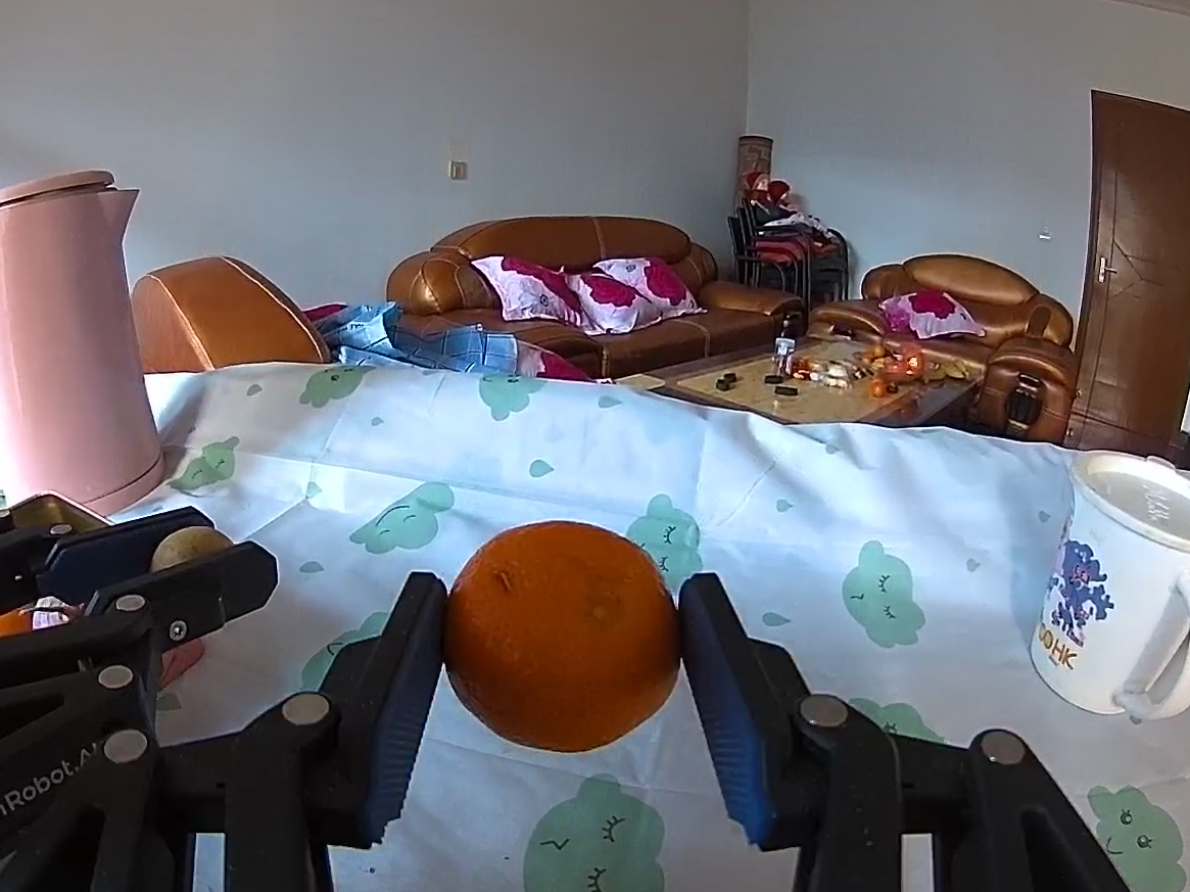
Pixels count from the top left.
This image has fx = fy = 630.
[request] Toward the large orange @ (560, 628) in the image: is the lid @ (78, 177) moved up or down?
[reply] down
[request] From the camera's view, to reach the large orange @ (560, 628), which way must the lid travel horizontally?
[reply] right
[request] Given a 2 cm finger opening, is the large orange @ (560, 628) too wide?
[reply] yes
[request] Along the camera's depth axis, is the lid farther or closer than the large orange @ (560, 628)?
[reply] farther
